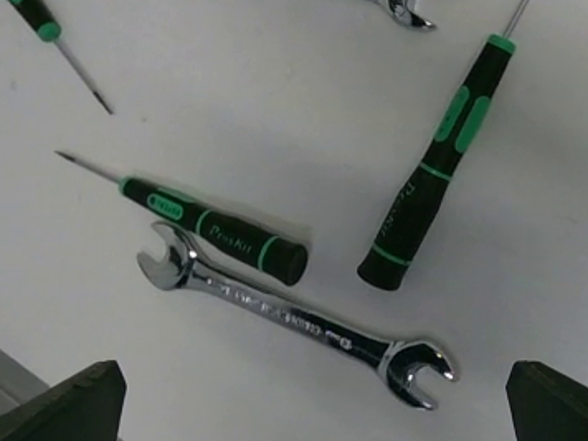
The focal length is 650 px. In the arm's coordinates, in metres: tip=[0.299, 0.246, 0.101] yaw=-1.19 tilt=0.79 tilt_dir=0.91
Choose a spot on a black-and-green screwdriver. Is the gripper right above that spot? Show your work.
Black-and-green screwdriver: at (418, 202)
Where the gripper would land: (448, 286)
Error right in the image ~ -0.009 m
Error up in the image ~ 0.032 m
Image right, in the arm's axes = (cos(yaw), sin(yaw)) = (cos(-1.19), sin(-1.19)) = (0.372, -0.928)
Image up, in the arm's axes = (-sin(yaw), cos(yaw)) = (0.928, 0.372)
Move = error right * image right + error up * image up = -0.009 * (0.372, -0.928) + 0.032 * (0.928, 0.372) = (0.026, 0.020) m
Goal = tip + move = (0.299, 0.246) + (0.026, 0.020) = (0.325, 0.266) m
Distance to move = sqrt(0.026**2 + 0.020**2) = 0.033 m
Lined up (within 0.02 m)? 0.033 >= 0.02, so no
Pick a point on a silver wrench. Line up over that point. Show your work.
Silver wrench: at (184, 268)
Where the gripper would land: (448, 286)
Error right in the image ~ -0.122 m
Error up in the image ~ -0.001 m
Image right, in the arm's axes = (cos(yaw), sin(yaw)) = (cos(-1.19), sin(-1.19)) = (0.372, -0.928)
Image up, in the arm's axes = (-sin(yaw), cos(yaw)) = (0.928, 0.372)
Move = error right * image right + error up * image up = -0.122 * (0.372, -0.928) + (-0.001) * (0.928, 0.372) = (-0.046, 0.113) m
Goal = tip + move = (0.299, 0.246) + (-0.046, 0.113) = (0.253, 0.359) m
Distance to move = sqrt((-0.046)**2 + 0.113**2) = 0.122 m
Lined up to begin with (within 0.02 m)? 0.122 >= 0.02, so no
